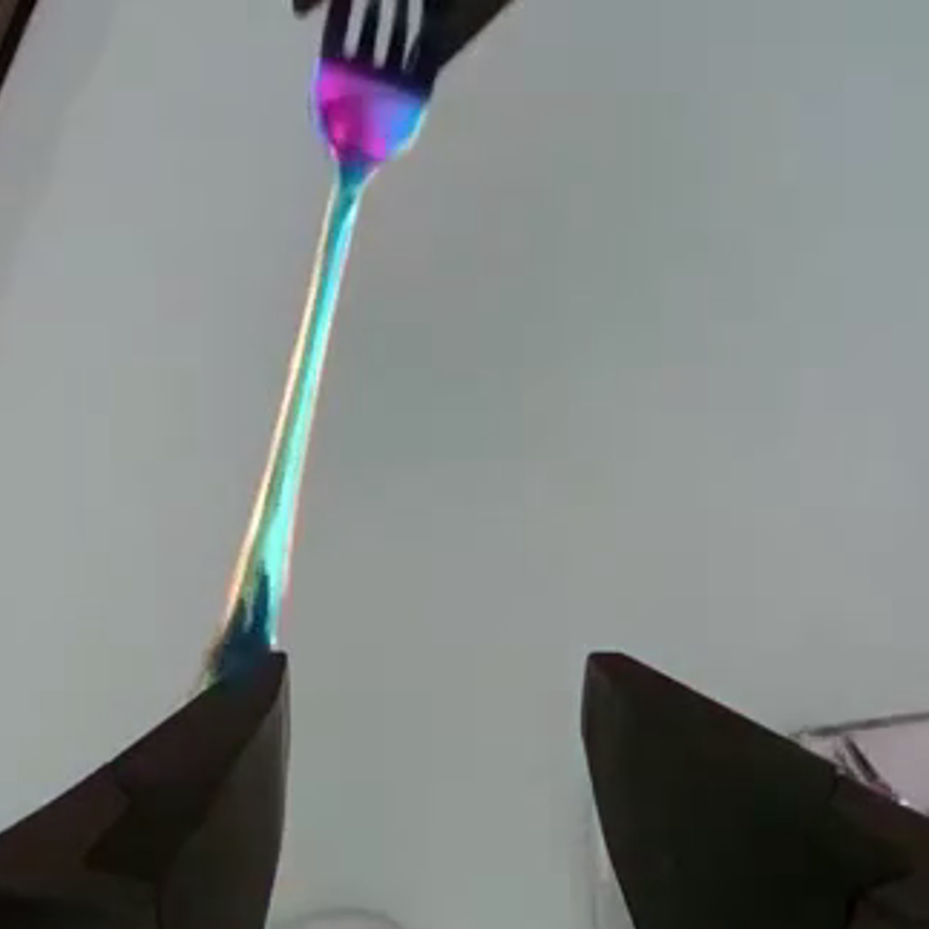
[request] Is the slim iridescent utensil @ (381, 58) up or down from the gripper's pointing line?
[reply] Up.
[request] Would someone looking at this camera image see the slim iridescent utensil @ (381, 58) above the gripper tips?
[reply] Yes.
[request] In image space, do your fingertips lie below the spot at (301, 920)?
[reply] No.
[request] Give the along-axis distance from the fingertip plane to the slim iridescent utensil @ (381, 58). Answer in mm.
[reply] 120mm.
